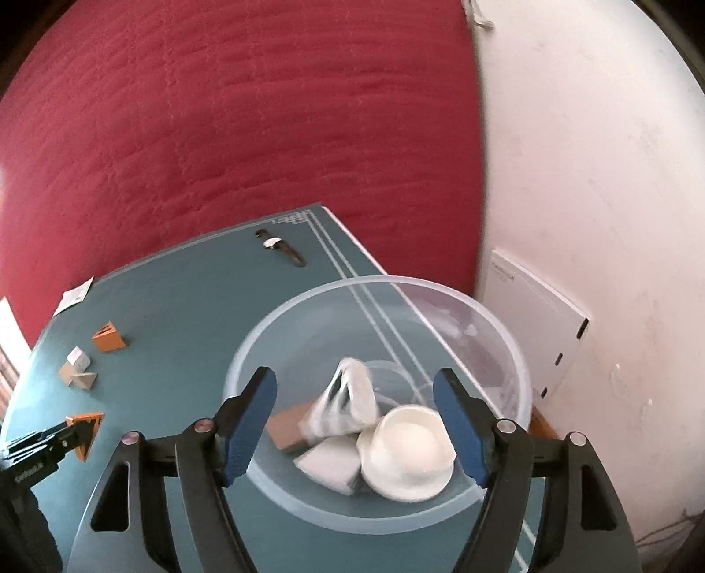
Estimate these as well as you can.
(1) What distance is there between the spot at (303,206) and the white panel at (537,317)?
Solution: 710mm
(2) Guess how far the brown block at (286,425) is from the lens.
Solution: 175mm
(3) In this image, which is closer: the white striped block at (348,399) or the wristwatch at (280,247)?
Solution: the white striped block
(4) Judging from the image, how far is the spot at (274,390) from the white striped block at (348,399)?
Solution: 60mm
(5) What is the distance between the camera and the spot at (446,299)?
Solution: 251mm
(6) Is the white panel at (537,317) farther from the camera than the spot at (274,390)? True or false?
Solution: true
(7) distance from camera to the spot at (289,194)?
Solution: 581mm
